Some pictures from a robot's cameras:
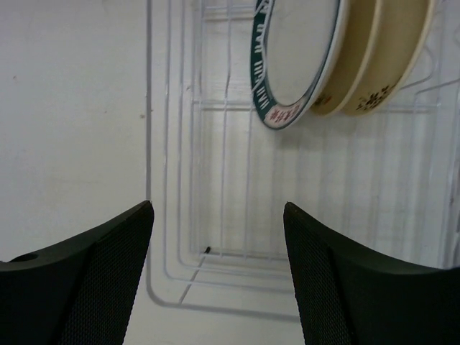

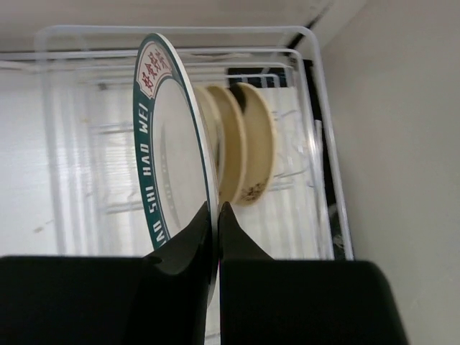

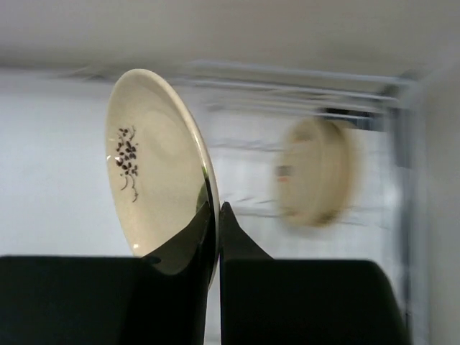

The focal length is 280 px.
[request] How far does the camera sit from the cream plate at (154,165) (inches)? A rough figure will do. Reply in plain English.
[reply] The distance from the camera to the cream plate at (154,165) is 8 inches.
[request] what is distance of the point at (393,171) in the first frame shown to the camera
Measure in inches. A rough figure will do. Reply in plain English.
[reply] The point at (393,171) in the first frame shown sits 13 inches from the camera.
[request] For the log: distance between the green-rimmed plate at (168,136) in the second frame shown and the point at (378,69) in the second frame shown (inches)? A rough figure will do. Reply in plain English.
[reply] Straight-line distance, the green-rimmed plate at (168,136) in the second frame shown to the point at (378,69) in the second frame shown: 12 inches.
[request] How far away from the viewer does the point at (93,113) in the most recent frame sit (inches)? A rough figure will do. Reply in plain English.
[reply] The point at (93,113) in the most recent frame lies at roughly 19 inches from the camera.
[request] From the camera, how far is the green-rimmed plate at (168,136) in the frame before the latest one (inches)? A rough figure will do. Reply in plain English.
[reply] The green-rimmed plate at (168,136) in the frame before the latest one appears at a camera distance of 8 inches.
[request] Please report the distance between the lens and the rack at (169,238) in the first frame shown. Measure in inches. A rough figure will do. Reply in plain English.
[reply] The depth of the rack at (169,238) in the first frame shown is 16 inches.
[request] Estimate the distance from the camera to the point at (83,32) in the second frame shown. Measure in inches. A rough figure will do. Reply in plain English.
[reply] The depth of the point at (83,32) in the second frame shown is 14 inches.
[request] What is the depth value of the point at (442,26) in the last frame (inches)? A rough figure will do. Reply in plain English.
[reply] The range from the camera to the point at (442,26) in the last frame is 14 inches.
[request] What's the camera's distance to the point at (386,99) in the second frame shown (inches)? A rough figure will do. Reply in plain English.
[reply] Looking through the camera, the point at (386,99) in the second frame shown is about 14 inches away.
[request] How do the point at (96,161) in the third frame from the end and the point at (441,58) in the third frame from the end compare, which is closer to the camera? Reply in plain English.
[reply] Of the point at (96,161) in the third frame from the end and the point at (441,58) in the third frame from the end, the one in front from the camera's view is the point at (441,58) in the third frame from the end.
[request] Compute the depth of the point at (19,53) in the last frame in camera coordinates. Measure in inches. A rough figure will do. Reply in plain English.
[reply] From the look of it, the point at (19,53) in the last frame is 18 inches from the camera.
